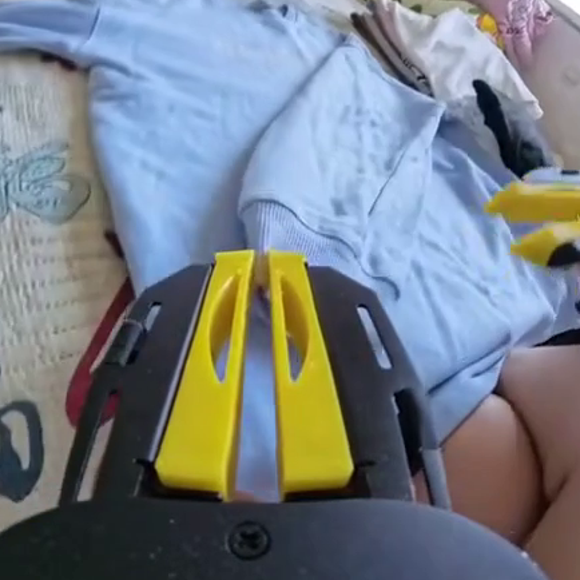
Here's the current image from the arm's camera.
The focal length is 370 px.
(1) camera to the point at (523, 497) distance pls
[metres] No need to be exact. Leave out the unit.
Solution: 0.21
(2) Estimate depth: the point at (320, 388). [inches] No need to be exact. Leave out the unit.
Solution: 3
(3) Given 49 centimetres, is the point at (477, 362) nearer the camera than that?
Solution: yes
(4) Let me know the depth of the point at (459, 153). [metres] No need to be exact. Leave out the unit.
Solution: 0.50
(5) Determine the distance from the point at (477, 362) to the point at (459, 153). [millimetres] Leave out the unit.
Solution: 345
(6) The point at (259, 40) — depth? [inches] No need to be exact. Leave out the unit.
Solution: 18
